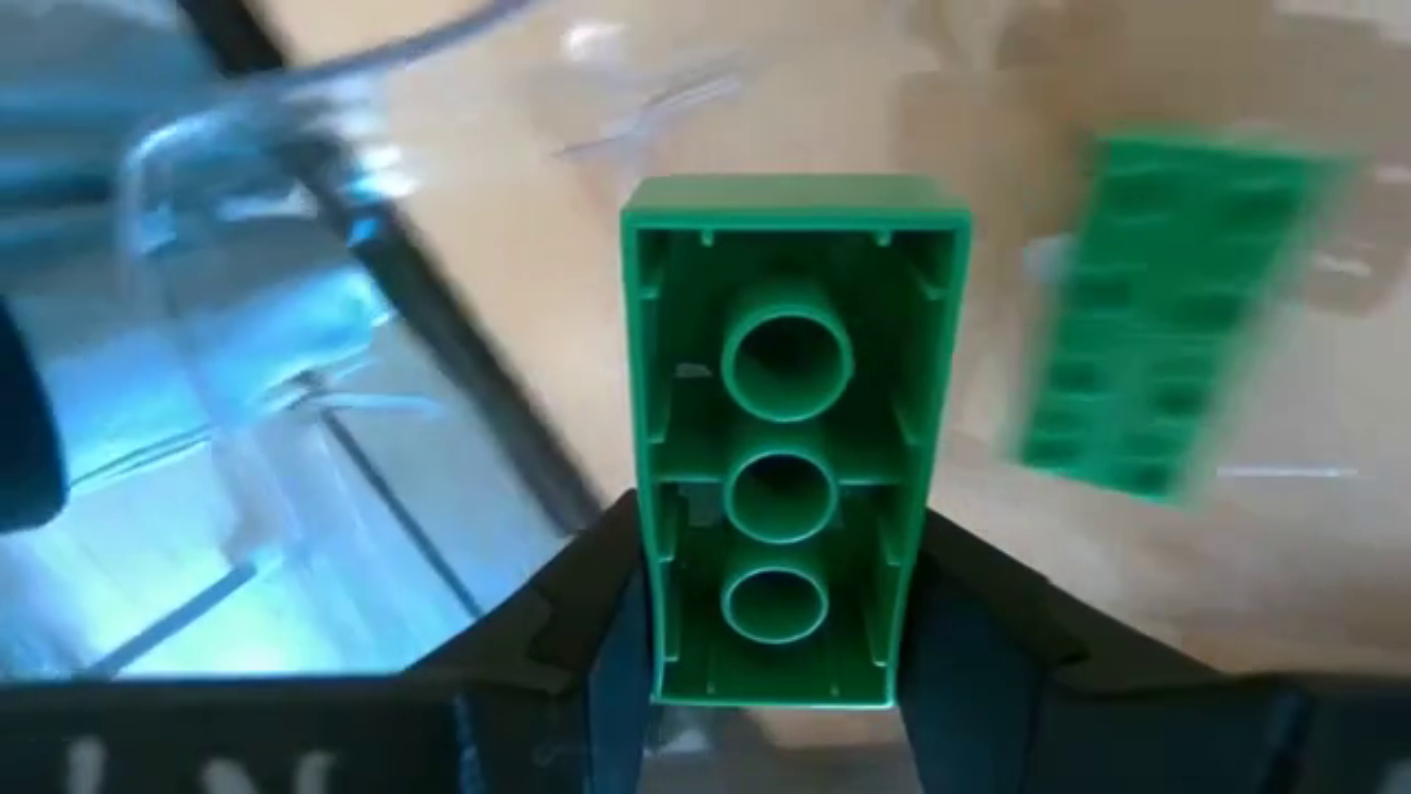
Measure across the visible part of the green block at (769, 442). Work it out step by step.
Actual size ≈ 3.1 cm
Edge pixels: (633, 442), (935, 442)
Apparent size = 935 - 633 = 302 px
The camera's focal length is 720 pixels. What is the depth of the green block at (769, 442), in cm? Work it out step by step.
Distance from the camera = focal length × actual size / apparent size = 720 × 3.1 / 302 = 7.4 cm
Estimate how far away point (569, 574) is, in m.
0.07
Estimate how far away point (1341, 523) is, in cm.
13.9
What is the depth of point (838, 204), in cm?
6.6
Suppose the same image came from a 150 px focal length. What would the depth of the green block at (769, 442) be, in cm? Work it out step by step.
Distance from the camera = focal length × actual size / apparent size = 150 × 3.1 / 302 = 1.5 cm
